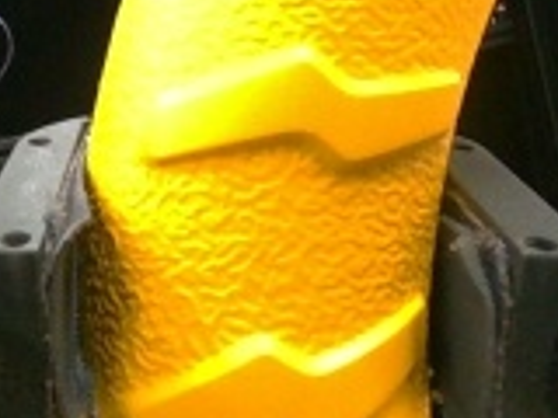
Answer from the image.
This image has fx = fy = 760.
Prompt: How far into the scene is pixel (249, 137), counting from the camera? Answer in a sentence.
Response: The camera's distance to pixel (249, 137) comes out to 0.076 m.

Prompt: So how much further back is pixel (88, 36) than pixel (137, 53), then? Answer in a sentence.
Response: Pixel (88, 36) is more remote from the camera than pixel (137, 53) by 1.078 m.

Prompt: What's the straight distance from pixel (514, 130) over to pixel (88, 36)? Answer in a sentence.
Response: The distance from pixel (514, 130) to pixel (88, 36) is 0.793 m.

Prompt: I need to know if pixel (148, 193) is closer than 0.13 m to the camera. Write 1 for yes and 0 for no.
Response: 1

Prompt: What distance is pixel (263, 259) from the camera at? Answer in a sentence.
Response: Looking through the camera, pixel (263, 259) is about 0.078 m away.

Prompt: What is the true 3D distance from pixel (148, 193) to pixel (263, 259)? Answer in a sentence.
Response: The estimated distance from pixel (263, 259) to pixel (148, 193) is 0.014 m.

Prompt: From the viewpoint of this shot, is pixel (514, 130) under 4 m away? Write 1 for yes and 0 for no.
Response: 1

